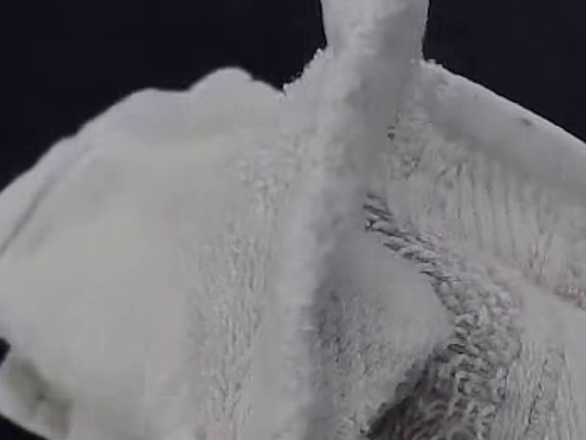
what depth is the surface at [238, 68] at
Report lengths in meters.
about 0.269 m
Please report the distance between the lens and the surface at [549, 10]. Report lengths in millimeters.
about 247 mm
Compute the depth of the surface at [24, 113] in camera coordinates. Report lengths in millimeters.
about 293 mm
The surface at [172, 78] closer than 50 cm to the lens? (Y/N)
Y
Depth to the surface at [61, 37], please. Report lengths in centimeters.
about 30.4 cm
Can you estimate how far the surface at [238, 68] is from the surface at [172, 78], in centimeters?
about 2.2 cm
